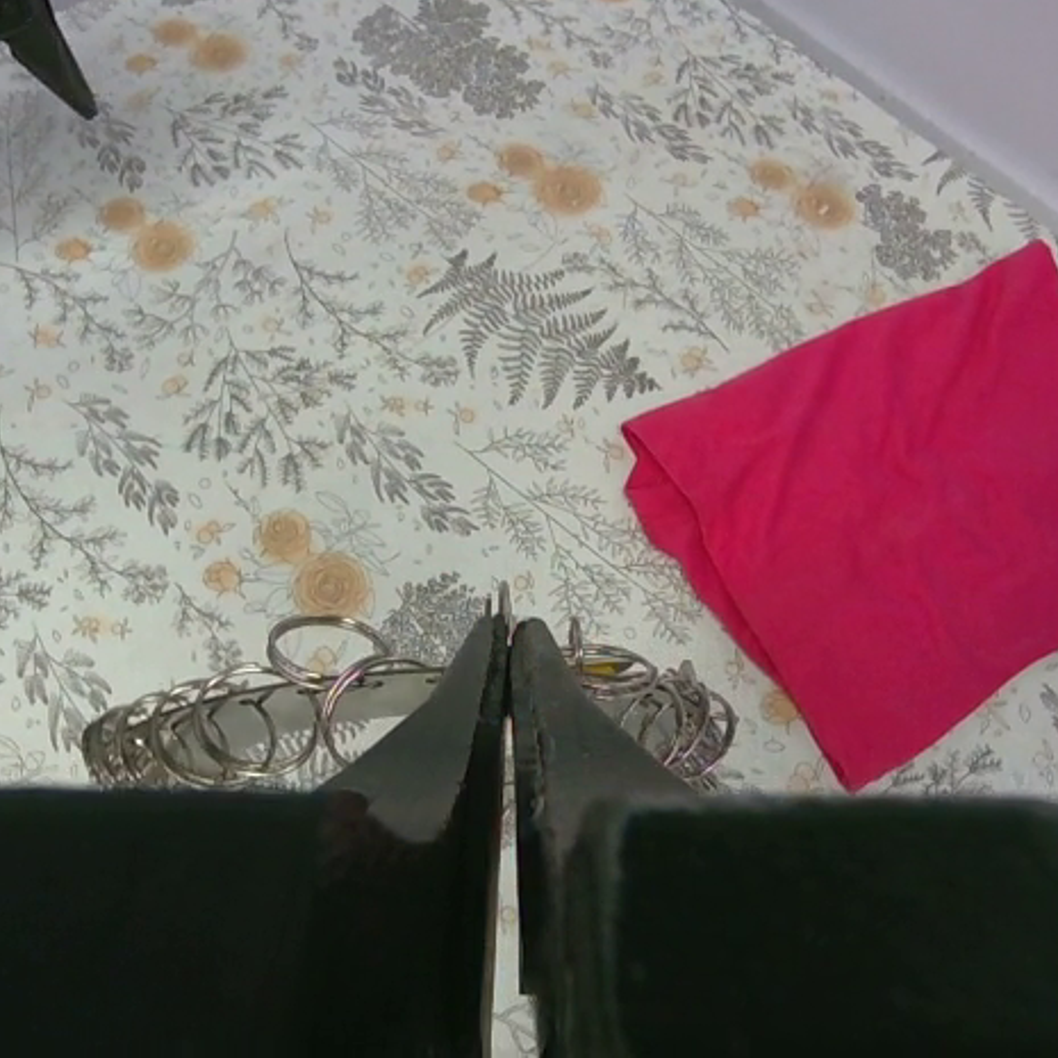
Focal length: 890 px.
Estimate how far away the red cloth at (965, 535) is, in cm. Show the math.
Real span ~ 21.8 cm
Edges: (835, 330), (1042, 657)
Span in pixels = sqrt((1042 - 835)**2 + (657 - 330)**2) = 387 px
Depth = focal length * real span / span in pixels = 890 * 21.8 / 387 = 50.1 cm
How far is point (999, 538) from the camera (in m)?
0.47
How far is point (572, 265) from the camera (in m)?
0.56
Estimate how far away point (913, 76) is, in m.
0.64
